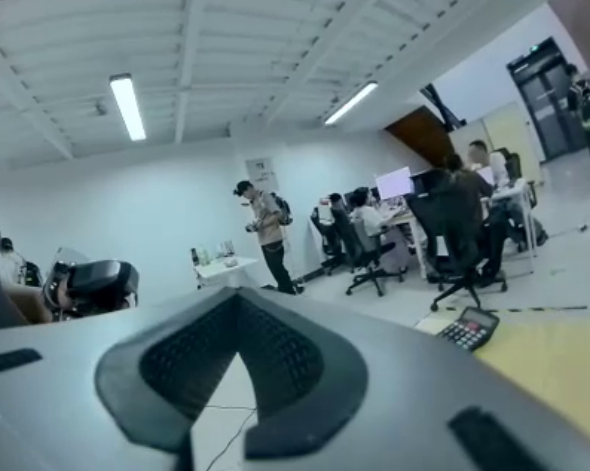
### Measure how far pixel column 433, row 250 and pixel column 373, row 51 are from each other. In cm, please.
It comes to 266.1 cm.

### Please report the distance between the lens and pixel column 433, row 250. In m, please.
Close to 1.793 m.

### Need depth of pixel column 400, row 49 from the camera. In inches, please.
It's 101.1 in away.

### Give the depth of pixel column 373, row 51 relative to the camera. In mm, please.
2476 mm from the camera.

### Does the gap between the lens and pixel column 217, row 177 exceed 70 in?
yes

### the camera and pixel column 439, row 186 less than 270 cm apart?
yes

